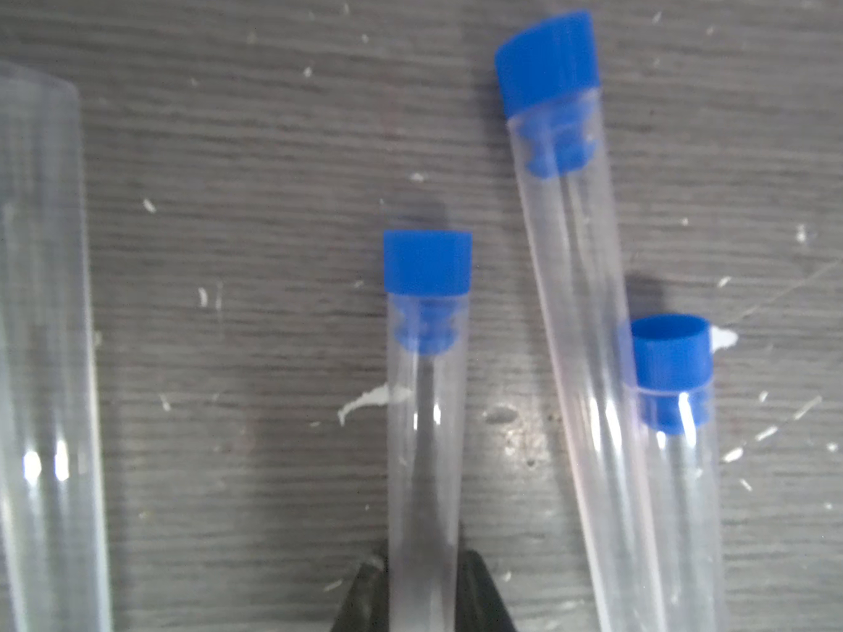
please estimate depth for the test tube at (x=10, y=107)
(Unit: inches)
The test tube at (x=10, y=107) lies at roughly 2.6 inches from the camera.
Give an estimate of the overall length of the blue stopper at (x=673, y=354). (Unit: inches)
Judging from the image, the blue stopper at (x=673, y=354) is about 1.0 inches long.
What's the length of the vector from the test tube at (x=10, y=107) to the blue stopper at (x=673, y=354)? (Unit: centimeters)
The real-world distance between the test tube at (x=10, y=107) and the blue stopper at (x=673, y=354) is approximately 12.2 centimeters.
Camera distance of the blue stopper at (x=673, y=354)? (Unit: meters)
The z-distance from the camera to the blue stopper at (x=673, y=354) is 0.080 meters.
